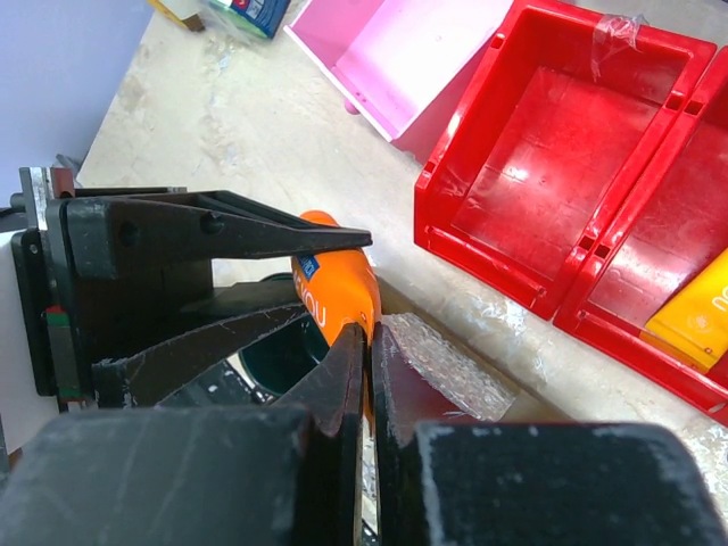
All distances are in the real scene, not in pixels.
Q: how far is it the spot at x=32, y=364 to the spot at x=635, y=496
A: 15.3 centimetres
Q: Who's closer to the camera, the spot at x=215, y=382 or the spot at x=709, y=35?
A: The spot at x=709, y=35
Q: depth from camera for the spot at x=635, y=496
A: 3.0 centimetres
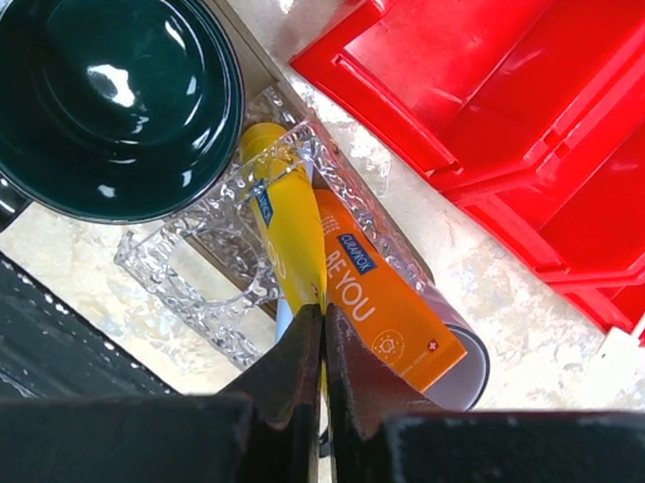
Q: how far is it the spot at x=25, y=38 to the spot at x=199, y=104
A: 7.1 centimetres
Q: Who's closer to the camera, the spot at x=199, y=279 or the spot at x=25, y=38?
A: The spot at x=25, y=38
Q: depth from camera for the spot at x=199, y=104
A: 23.0 centimetres
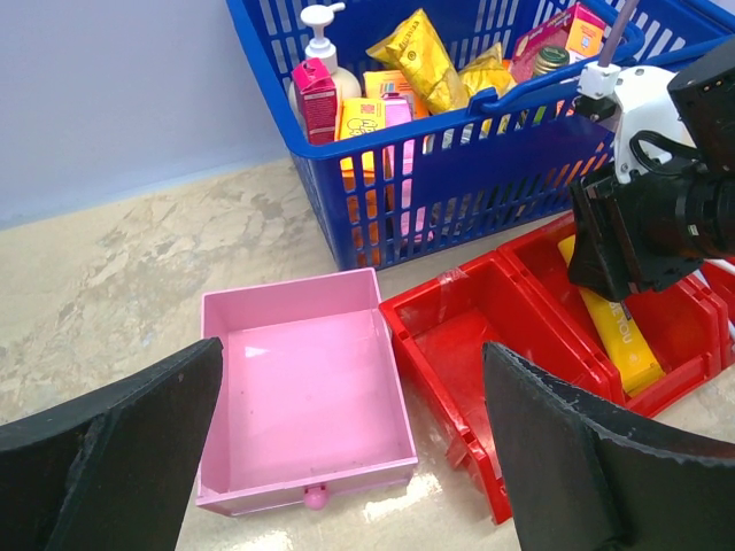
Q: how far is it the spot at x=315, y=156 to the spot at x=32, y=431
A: 24.3 centimetres
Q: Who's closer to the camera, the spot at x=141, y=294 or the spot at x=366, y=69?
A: The spot at x=141, y=294
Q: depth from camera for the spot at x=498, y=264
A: 38.9 centimetres
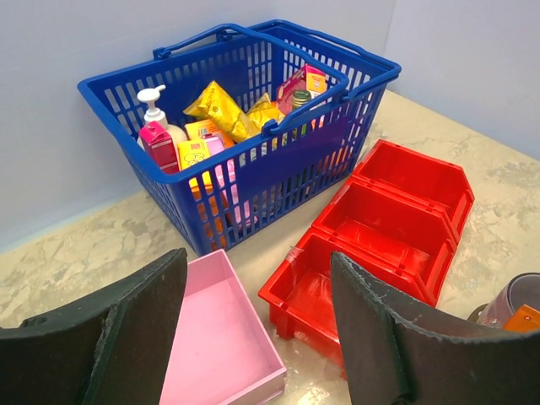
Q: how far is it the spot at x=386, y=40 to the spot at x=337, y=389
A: 83.2 centimetres
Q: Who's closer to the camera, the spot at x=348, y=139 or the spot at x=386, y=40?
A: The spot at x=348, y=139
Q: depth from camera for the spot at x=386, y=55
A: 87.6 centimetres
